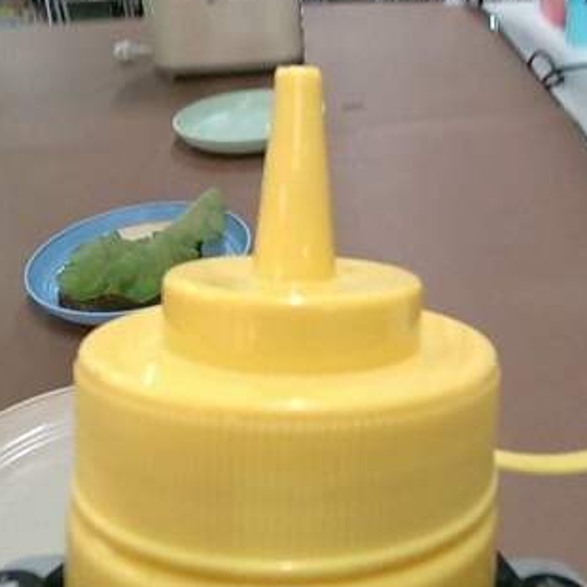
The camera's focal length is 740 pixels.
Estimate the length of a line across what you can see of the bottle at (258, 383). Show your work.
Real size ~ 5.4 cm
Endpoints: (74, 380), (498, 387)
Size in the image = sqrt((498 - 74)**2 + (387 - 380)**2) = 424 px
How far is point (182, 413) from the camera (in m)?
0.077
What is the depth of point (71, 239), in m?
0.689
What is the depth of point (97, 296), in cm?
59.5
